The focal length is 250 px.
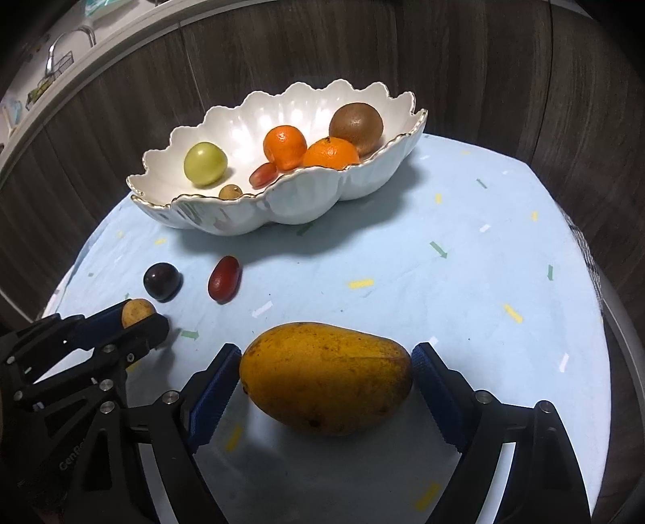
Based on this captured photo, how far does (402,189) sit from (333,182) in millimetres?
103

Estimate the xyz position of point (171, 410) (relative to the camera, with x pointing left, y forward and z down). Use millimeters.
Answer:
(51, 61, 44)

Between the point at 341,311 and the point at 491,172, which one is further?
the point at 491,172

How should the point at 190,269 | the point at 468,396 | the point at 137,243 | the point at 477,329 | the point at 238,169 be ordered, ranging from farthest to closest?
the point at 238,169, the point at 137,243, the point at 190,269, the point at 477,329, the point at 468,396

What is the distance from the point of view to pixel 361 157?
8.55 inches

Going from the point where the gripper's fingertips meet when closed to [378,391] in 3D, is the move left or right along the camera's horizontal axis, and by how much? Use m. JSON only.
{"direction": "right", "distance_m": 0.019}

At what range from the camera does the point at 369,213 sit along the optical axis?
7.29 inches

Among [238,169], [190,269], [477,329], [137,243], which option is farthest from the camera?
[238,169]

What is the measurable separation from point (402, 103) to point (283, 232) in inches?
6.87

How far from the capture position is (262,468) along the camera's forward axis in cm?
9.0

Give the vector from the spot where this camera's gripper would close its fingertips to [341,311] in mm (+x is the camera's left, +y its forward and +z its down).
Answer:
(-7, 9, -17)

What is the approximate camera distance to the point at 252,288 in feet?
0.511

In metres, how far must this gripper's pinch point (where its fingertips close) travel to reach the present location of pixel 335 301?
0.027

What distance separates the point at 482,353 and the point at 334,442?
3.47 inches

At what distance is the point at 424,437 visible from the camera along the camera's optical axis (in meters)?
0.091

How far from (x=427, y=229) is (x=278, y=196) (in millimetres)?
110

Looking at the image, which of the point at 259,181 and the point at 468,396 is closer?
the point at 468,396

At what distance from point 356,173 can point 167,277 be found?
0.474 ft

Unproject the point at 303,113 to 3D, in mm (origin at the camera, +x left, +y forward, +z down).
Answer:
(31, 277, -219)

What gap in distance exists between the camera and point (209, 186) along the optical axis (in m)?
0.231

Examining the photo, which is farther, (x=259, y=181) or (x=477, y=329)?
(x=259, y=181)

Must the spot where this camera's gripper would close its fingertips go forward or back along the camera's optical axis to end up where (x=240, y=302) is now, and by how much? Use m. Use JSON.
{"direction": "forward", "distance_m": 0.021}

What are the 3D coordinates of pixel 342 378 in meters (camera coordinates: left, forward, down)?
(-0.006, 0.086, 0.037)

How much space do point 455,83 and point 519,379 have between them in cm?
46.1

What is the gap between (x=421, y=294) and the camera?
13.8 cm

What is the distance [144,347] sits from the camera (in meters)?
0.104

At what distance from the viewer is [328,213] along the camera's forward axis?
19.1 centimetres
